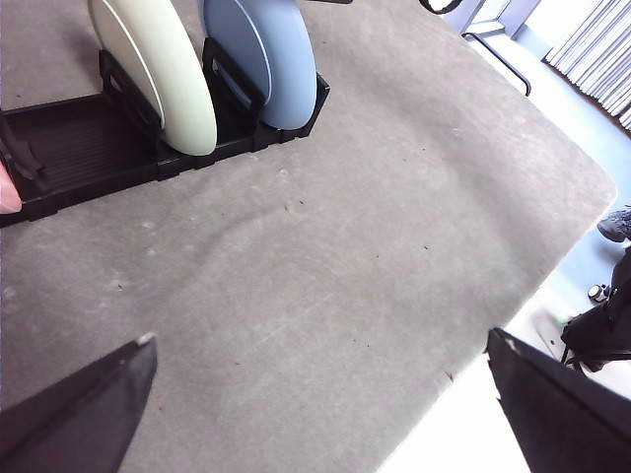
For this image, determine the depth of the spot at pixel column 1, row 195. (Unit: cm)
33.4 cm

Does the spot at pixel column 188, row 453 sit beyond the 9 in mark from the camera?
yes

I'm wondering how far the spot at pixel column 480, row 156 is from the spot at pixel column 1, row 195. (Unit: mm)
639 mm

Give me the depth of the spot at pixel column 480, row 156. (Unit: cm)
72.7 cm

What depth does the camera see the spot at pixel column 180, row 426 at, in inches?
13.6 in

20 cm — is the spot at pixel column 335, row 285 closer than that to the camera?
no

